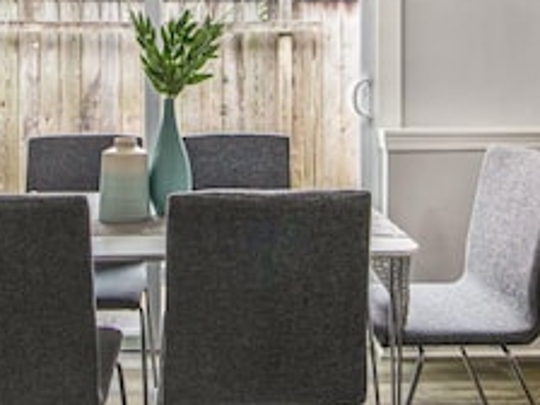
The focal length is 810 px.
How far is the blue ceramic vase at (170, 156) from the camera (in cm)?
218.4
